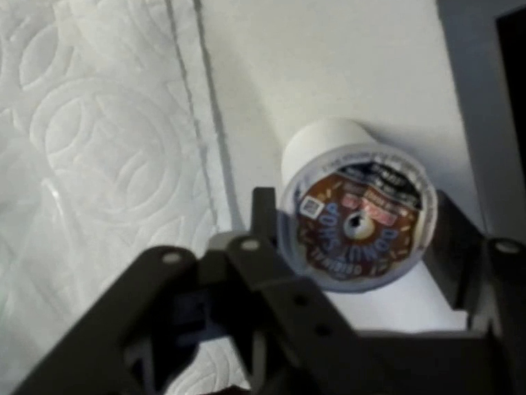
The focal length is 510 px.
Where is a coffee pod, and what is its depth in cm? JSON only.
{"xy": [359, 196], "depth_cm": 14.9}
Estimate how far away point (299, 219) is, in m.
0.150
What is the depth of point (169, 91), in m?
0.182
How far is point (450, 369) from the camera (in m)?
0.087
